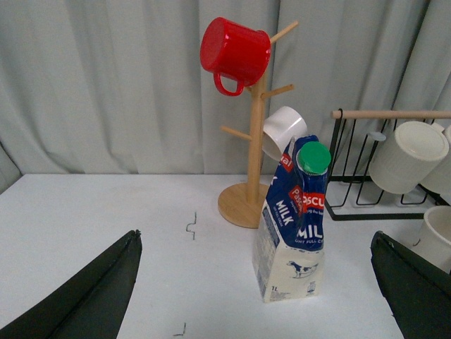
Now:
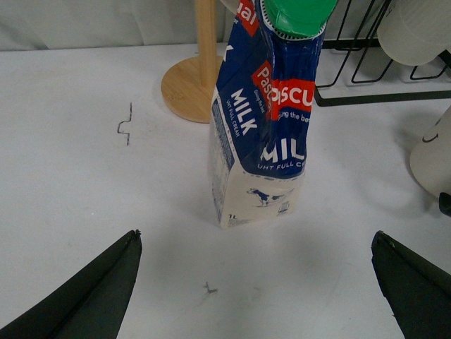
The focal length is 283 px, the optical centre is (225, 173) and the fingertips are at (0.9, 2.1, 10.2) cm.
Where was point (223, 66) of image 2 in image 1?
[271, 188]
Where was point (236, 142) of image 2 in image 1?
[280, 229]
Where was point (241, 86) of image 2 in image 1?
[282, 198]
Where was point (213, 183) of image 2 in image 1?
[259, 265]
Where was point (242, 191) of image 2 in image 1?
[283, 263]
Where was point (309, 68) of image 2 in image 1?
[321, 187]
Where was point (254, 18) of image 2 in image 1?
[290, 163]
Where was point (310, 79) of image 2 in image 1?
[322, 193]
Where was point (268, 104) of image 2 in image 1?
[299, 208]
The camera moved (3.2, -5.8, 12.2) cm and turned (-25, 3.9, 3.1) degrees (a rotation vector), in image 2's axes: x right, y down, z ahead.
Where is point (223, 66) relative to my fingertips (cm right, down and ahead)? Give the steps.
In image 1: (271, 188)
Lens distortion: small
Corrected for the turn = (271, 188) rotated by (25, -3.9, -3.1) degrees = (251, 57)
Disparity in x = 251 − 223 = 28 px
Pixels from centre = 251 − 225 = 26 px
Depth = (focal length × move right − pixels from centre × move ahead) ÷ disparity = (283 × 3.2 − 26 × 12.2) ÷ 28 = (905.6 − 317.2) ÷ 28 = 588.4 ÷ 28 = 21.0 cm
Right of the camera = (x − centre x) × depth ÷ focal length = (223 − 225) × 21.0 ÷ 283 = -0.1 cm
Down from the camera = (y − centre y) × depth ÷ focal length = (66 − 173) × 21.0 ÷ 283 = -7.9 cm
Offset = (right, down, depth) − fingertips = (-0.1, -7.9, 21.0) − (0.9, 2.1, 10.2) = (-1.0, -10.0, 10.8) cm
If I closed now, would that point be between the fingertips? no
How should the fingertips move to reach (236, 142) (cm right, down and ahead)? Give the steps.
In image 1: (280, 229)
Lens distortion: small
Corrected for the turn = (280, 229) rotated by (25, -3.9, -3.1) degrees = (260, 101)
Disparity in y = 101 − 142 = -41 px
Pixels from centre = 101 − 173 = -72 px
Depth = (focal length × move down − pixels from centre × move ahead) ÷ disparity = (283 × (-5.8) − (-72) × 12.2) ÷ (-41) = (-1641.4 − (-878.4)) ÷ (-41) = -763 ÷ (-41) = 18.6 cm
Right of the camera = (x − centre x) × depth ÷ focal length = (236 − 225) × 18.6 ÷ 283 = 0.7 cm
Down from the camera = (y − centre y) × depth ÷ focal length = (142 − 173) × 18.6 ÷ 283 = -2.0 cm
Offset = (right, down, depth) − fingertips = (0.7, -2.0, 18.6) − (0.9, 2.1, 10.2) = (-0.2, -4.1, 8.4) cm
If I closed now, would that point be between the fingertips? no
